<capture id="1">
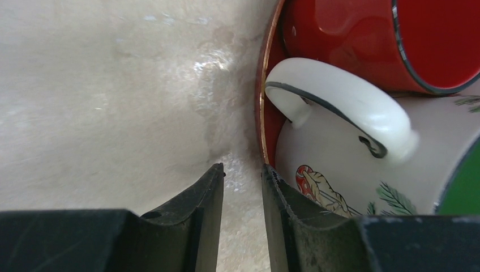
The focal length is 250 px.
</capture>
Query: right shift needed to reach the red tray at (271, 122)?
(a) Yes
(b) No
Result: a
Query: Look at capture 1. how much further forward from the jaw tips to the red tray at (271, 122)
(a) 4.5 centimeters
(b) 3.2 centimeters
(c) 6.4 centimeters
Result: a
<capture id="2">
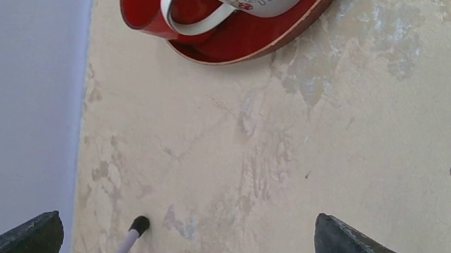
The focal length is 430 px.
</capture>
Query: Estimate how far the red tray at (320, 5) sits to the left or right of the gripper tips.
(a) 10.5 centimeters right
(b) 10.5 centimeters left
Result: a
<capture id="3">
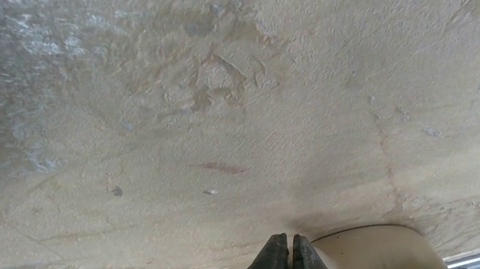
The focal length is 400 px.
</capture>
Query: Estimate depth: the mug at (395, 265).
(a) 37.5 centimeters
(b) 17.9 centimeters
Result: b
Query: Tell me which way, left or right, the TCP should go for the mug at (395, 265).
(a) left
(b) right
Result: b
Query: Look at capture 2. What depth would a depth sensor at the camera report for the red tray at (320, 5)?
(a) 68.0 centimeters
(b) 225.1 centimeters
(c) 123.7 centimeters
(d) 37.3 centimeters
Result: d
